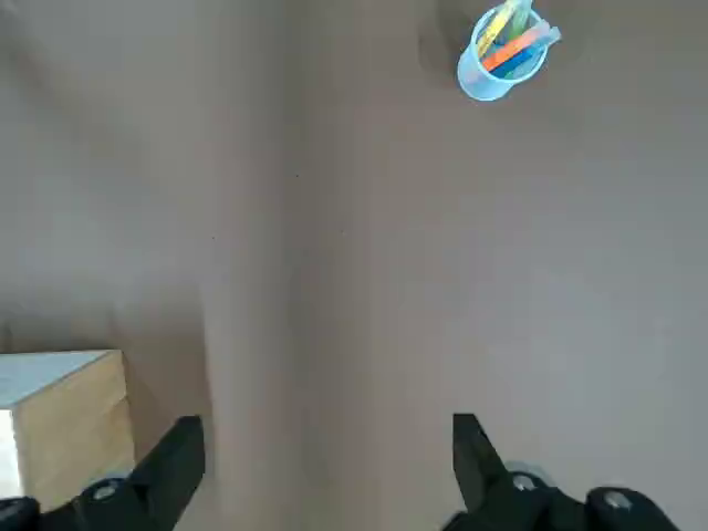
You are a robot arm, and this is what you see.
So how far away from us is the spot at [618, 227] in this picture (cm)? 61.9
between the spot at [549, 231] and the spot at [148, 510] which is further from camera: spot at [549, 231]
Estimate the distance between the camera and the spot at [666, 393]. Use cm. 64.8
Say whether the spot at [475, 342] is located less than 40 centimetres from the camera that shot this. no
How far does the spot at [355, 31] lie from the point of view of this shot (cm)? 59.4
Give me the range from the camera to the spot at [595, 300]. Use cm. 63.3
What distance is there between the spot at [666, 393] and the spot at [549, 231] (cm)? 31.2
